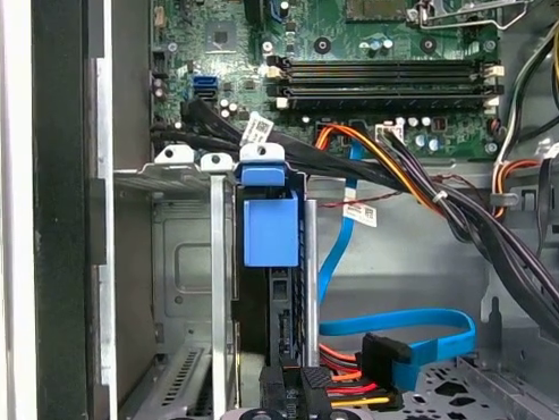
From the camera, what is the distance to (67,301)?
0.515ft

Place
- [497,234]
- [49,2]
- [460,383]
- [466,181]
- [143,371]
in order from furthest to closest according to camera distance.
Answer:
[466,181]
[460,383]
[143,371]
[497,234]
[49,2]

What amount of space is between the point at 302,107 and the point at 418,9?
0.364ft

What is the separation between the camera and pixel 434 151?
1.057 ft

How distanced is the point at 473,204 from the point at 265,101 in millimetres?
152

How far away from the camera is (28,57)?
6.15 inches

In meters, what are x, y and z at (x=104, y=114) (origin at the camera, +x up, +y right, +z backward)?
(0.036, -0.065, -0.165)

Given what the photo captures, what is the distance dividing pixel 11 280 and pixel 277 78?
0.807ft

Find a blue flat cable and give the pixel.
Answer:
(434, 317)

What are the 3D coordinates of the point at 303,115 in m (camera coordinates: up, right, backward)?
(0.066, 0.016, -0.315)

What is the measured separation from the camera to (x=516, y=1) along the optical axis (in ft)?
0.986

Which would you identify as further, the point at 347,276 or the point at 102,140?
the point at 347,276

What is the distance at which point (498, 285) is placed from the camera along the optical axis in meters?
0.279

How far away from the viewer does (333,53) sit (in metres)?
0.321

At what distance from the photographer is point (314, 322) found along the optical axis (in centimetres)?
18.9

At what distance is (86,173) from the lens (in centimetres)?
16.0

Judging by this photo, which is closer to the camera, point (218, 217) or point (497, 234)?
point (218, 217)

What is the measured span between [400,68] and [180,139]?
161 millimetres
